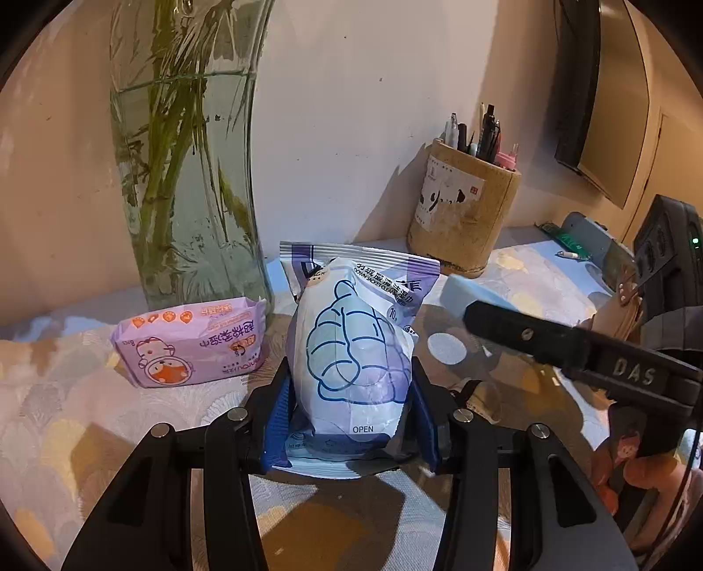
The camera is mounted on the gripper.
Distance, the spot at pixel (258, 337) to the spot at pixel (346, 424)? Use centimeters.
roughly 7 centimetres

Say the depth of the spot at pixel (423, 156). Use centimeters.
Looks like 25 centimetres.

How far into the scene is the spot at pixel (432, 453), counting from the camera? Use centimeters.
Roughly 7 centimetres from the viewpoint.

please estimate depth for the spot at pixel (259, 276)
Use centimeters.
18 centimetres.

